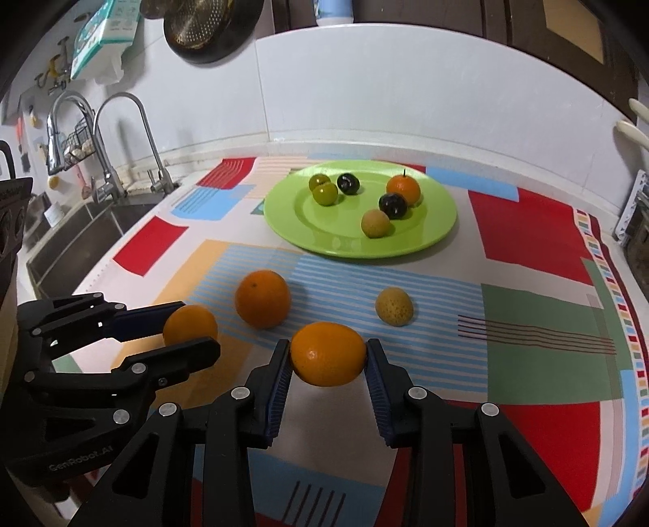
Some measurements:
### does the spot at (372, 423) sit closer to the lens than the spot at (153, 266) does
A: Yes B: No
A

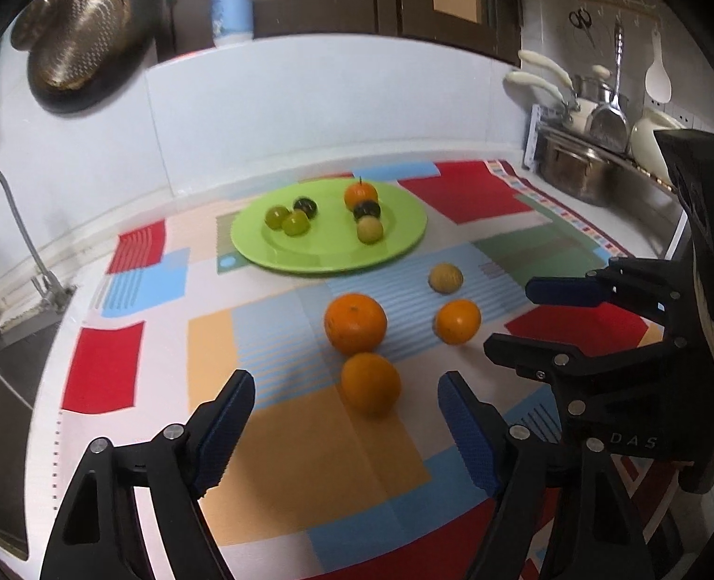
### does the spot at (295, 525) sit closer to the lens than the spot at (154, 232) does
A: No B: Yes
B

